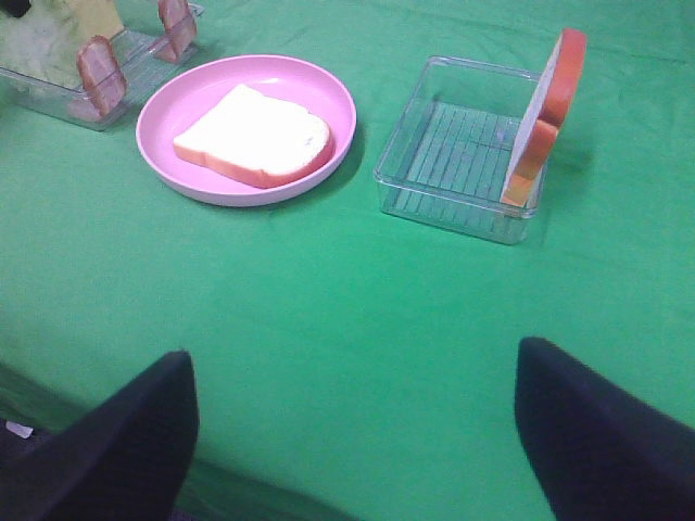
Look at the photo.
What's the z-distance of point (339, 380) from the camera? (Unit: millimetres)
Point (339, 380) sits 376 mm from the camera.
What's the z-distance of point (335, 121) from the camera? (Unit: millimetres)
Point (335, 121) sits 532 mm from the camera.
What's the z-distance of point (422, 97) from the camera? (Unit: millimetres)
Point (422, 97) sits 558 mm from the camera.
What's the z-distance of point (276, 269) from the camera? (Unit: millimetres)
Point (276, 269) sits 436 mm from the camera.
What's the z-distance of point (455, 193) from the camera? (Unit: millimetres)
Point (455, 193) sits 430 mm from the camera.
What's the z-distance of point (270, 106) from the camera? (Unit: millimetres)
Point (270, 106) sits 519 mm from the camera.
